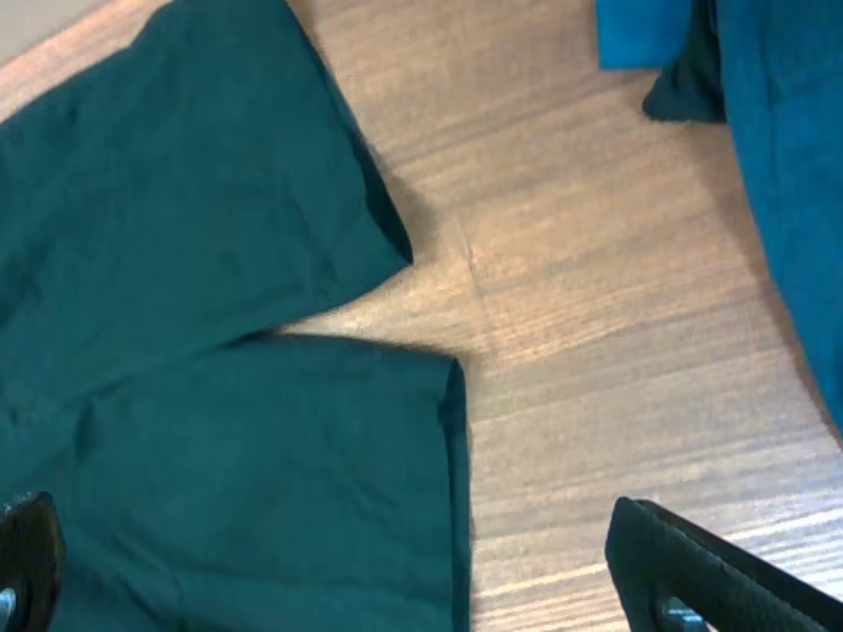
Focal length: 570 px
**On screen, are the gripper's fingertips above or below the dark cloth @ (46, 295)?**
below

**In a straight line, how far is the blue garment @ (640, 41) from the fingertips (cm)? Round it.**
roughly 35 centimetres

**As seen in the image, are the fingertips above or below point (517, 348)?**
below

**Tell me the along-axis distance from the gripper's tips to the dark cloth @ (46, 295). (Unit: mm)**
roughly 337 millimetres

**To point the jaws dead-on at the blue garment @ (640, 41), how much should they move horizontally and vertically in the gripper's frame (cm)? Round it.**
right by 17 centimetres / up by 8 centimetres

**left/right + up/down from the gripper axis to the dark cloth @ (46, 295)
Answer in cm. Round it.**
left by 24 centimetres / down by 10 centimetres

